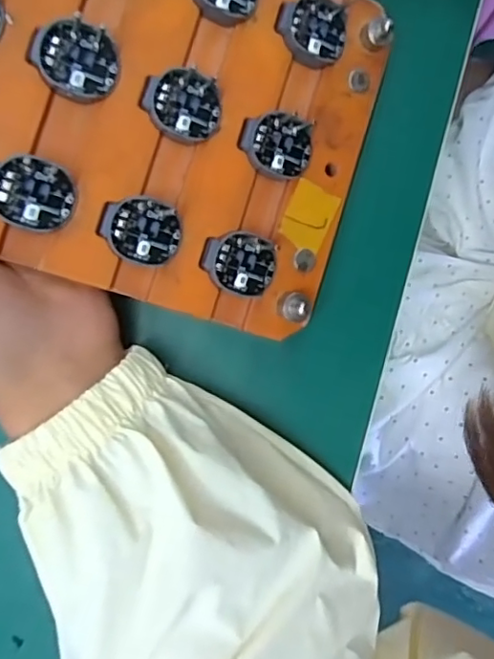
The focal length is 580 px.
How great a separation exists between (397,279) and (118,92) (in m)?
0.161

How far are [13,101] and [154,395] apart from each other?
0.385 feet

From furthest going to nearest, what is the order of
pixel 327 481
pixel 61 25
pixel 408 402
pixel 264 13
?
pixel 408 402, pixel 327 481, pixel 264 13, pixel 61 25

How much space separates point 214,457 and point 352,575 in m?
0.082

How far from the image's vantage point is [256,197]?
0.232 meters

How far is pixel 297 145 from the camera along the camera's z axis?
230mm

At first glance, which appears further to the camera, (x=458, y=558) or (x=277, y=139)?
(x=458, y=558)

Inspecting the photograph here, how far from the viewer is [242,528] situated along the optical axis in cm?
21.5

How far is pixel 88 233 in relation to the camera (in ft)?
0.709

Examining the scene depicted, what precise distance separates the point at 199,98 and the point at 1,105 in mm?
70

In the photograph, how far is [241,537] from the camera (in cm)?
21.2

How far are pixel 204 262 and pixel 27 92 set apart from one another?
0.287ft

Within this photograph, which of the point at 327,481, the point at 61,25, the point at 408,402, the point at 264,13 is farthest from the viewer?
the point at 408,402

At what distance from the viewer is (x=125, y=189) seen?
0.218 metres

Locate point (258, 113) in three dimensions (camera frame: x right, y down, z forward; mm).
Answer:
(5, -87, 226)

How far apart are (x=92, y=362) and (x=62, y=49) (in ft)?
0.369

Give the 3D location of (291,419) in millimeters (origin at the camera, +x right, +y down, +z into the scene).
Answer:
(21, 40, 267)

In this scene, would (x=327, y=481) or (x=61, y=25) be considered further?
(x=327, y=481)

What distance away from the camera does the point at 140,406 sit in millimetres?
223

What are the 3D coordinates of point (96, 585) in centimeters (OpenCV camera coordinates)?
(-5.0, 8.5, 20.7)

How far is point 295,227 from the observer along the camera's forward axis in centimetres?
23.8

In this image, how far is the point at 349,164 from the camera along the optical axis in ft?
0.791

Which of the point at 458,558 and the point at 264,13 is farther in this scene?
the point at 458,558
